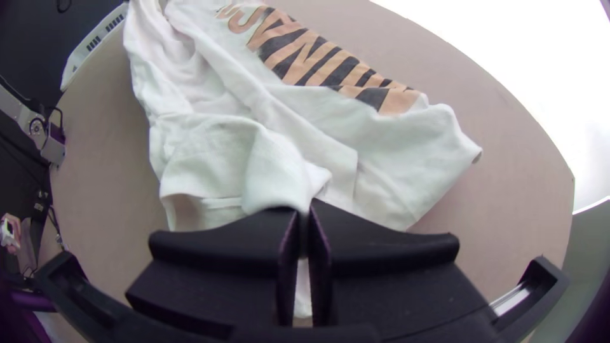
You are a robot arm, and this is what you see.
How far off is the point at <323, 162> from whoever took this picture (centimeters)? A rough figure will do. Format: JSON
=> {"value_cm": 19}
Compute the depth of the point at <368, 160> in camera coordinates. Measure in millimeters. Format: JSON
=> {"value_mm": 184}
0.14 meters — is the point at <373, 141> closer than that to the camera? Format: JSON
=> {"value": false}
